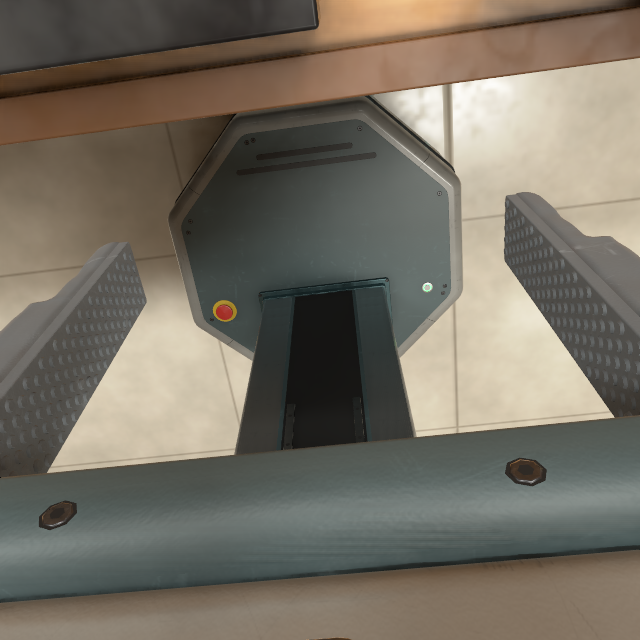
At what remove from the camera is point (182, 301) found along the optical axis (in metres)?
1.462

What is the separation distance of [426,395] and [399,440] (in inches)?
60.96

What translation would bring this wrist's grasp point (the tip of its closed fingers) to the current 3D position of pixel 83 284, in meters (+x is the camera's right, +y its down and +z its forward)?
(-0.069, 0.014, -0.033)

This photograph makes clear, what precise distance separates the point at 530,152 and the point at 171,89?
1.077m

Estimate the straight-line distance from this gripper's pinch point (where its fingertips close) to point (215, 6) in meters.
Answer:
0.114

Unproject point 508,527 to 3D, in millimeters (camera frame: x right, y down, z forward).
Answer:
(21, 23, 64)

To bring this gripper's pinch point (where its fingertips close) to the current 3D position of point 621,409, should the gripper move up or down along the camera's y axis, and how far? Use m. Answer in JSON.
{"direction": "down", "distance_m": 0.043}

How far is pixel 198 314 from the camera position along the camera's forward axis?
1.185 meters

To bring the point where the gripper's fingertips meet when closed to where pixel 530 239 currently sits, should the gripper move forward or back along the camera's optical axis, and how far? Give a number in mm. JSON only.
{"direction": "back", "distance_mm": 33}

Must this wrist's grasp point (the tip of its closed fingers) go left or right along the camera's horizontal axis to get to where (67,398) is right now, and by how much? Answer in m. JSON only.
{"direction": "left", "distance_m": 0.064}

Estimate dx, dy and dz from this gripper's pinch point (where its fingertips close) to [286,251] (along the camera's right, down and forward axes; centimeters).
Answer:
(-6.3, -10.6, 91.3)

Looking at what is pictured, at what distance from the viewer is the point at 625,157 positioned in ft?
4.235

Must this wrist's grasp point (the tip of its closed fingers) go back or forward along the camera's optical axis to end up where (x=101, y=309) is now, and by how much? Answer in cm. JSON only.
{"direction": "back", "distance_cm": 3.1}

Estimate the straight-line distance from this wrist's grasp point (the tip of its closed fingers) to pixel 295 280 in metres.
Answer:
0.944

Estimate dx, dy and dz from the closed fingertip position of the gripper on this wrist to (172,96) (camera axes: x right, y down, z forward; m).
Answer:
(-0.097, -0.124, 0.184)

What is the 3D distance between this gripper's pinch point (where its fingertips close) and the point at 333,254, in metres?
0.922

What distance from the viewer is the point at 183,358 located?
1540 mm

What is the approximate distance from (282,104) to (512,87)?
39.08 inches

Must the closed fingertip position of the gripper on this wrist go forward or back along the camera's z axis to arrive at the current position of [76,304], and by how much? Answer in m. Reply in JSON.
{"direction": "back", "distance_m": 0.045}

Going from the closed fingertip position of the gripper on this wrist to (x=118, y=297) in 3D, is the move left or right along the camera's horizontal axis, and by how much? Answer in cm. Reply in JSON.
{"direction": "left", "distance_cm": 6.4}
